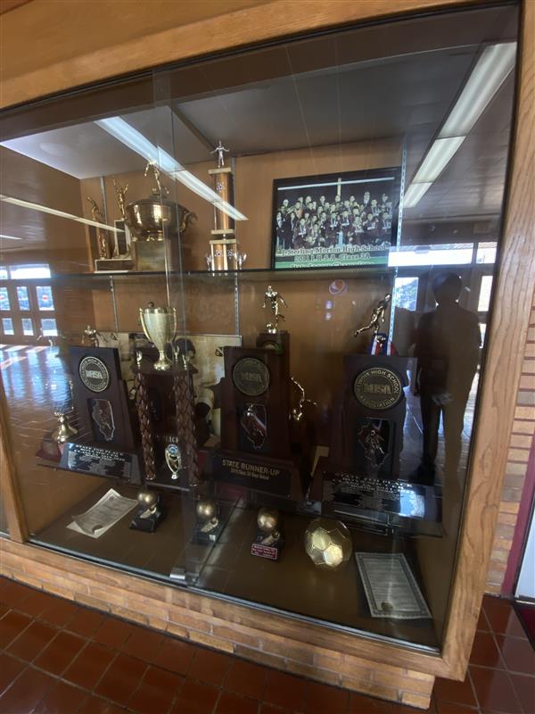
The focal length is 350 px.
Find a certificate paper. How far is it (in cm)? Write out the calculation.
Location: (390, 586)
Edge pixels: (363, 552), (417, 618)
Size in pixels = √((417 - 363)² + (618 - 552)²) = 85 px
Physical size ≈ 26.2 cm
Distance from the camera = focal length × physical size / size in pixels = 350 × 26.2 / 85 = 107.9 cm
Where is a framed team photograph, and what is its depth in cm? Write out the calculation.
Location: (335, 220)
Edge pixels: (272, 236), (399, 203)
Size in pixels = √((399 - 272)² + (236 - 203)²) = 131 px
Physical size ≈ 42.9 cm
Distance from the camera = focal length × physical size / size in pixels = 350 × 42.9 / 131 = 114.6 cm
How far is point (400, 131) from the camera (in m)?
1.07
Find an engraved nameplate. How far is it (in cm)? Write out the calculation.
Location: (99, 461)
Edge pixels: (61, 455), (136, 468)
Size in pixels = √((136 - 61)² + (468 - 455)²) = 76 px
Physical size ≈ 26.9 cm
Distance from the camera = focal length × physical size / size in pixels = 350 × 26.9 / 76 = 123.9 cm
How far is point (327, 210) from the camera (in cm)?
117.0
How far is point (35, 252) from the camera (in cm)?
137.3
